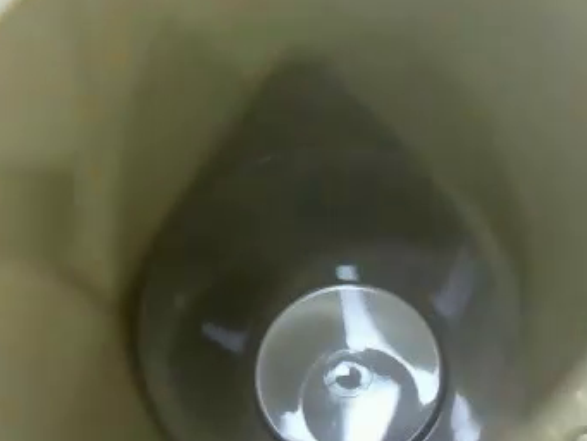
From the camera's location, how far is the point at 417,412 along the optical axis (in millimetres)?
154

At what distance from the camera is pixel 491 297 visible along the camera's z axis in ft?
0.460

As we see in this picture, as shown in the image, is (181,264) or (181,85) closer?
(181,85)

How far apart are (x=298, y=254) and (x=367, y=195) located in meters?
0.025

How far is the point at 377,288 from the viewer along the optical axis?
16.6 cm

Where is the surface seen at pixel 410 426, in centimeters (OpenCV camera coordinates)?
(2.9, 5.3, 15.3)

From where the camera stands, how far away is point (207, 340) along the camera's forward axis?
15.5cm

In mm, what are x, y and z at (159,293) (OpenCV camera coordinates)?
(-31, 17, 143)

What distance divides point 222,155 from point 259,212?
0.021 m

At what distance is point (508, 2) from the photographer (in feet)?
0.306

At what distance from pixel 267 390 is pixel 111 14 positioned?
0.105 metres

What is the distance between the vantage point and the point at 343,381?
161 millimetres

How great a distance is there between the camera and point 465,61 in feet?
0.359

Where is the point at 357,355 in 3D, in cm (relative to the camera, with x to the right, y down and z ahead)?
(1.7, 3.6, 16.2)

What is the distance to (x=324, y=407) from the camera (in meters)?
0.159

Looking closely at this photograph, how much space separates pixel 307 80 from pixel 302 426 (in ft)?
0.291

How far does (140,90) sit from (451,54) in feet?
0.191

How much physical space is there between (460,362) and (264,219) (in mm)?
61

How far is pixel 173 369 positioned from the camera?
0.477 ft

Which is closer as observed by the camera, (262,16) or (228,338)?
(262,16)
